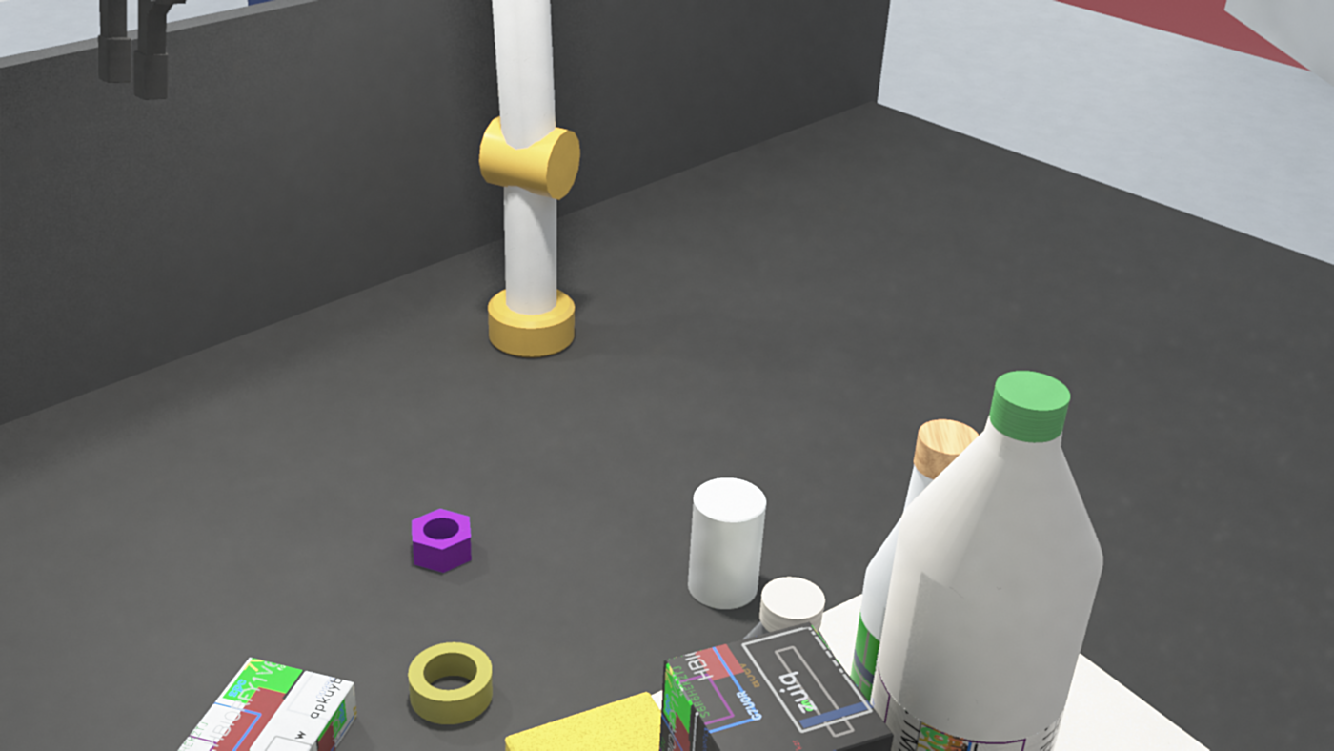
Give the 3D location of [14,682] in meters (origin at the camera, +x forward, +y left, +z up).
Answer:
(0.835, 0.389, -0.183)

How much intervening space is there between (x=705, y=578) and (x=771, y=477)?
0.157 meters

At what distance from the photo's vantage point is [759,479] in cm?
104.3

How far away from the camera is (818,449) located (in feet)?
3.546

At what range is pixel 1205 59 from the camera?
4794mm

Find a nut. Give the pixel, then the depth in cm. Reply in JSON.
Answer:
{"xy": [441, 540], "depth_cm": 93.4}

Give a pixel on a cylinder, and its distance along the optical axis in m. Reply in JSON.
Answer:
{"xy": [726, 542], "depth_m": 0.888}

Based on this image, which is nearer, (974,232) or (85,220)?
(85,220)

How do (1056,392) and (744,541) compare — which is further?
(744,541)

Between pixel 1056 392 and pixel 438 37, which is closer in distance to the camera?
pixel 1056 392

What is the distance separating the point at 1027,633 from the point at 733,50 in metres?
1.027

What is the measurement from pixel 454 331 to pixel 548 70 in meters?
0.260

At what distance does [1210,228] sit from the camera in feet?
4.783

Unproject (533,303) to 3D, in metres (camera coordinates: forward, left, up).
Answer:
(1.163, 0.111, 0.060)

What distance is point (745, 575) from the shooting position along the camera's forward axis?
2.975ft

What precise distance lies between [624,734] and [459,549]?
21.9 cm

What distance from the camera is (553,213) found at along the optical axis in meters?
1.133

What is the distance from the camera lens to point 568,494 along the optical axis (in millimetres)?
1018

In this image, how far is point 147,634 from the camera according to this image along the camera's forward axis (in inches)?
34.44
